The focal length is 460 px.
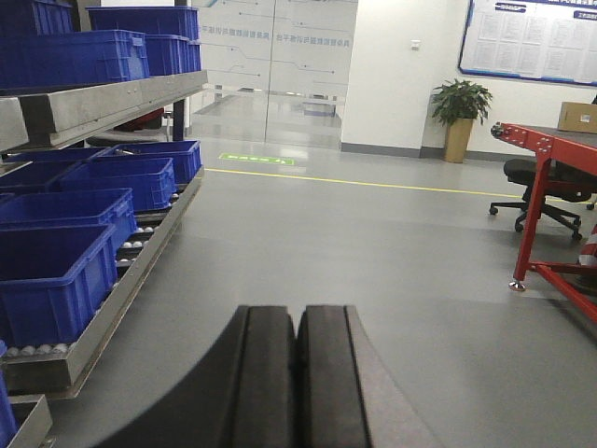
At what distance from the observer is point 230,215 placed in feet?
9.86

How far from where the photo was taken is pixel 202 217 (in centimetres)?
293.9

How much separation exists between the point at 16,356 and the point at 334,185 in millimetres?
3179

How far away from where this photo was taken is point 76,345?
1012mm

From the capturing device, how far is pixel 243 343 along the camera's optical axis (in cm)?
9.8

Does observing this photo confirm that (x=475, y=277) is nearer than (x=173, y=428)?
No

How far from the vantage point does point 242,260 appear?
2358 millimetres

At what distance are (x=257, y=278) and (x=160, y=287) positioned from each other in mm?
448

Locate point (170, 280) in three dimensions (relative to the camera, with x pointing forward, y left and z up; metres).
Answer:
(2.095, 0.548, -0.354)

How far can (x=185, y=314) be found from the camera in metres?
1.85

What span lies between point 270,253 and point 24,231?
1.35 meters

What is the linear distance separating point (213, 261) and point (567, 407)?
157.8 centimetres

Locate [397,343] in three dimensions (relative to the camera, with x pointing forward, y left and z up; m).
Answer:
(1.791, -0.419, -0.546)

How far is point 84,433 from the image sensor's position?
1.25m

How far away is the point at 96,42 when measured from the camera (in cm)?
135.2

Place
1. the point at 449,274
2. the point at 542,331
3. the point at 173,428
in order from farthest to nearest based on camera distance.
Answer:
the point at 449,274 > the point at 542,331 > the point at 173,428

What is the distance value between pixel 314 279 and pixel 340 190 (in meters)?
1.68

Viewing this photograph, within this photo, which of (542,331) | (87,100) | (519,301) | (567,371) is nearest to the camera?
(87,100)

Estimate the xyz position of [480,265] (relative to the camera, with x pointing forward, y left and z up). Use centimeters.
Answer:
(257.7, -106.6, -35.0)

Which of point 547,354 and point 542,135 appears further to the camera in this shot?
point 542,135

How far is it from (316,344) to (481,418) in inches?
63.55

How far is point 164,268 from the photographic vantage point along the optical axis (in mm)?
2213

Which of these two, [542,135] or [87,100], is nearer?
[87,100]
